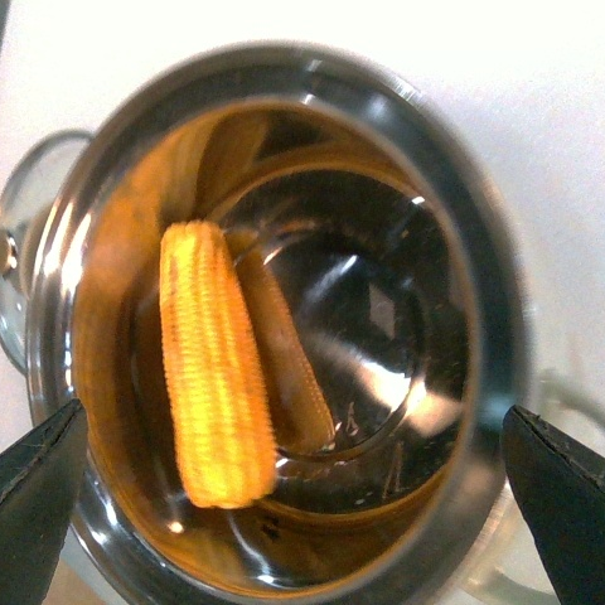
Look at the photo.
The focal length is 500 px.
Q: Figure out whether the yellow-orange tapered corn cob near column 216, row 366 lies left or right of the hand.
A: left
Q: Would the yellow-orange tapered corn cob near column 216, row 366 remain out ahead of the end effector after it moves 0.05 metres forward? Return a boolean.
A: true
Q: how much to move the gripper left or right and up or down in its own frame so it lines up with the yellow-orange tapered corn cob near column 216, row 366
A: left: 0.026 metres and down: 0.075 metres
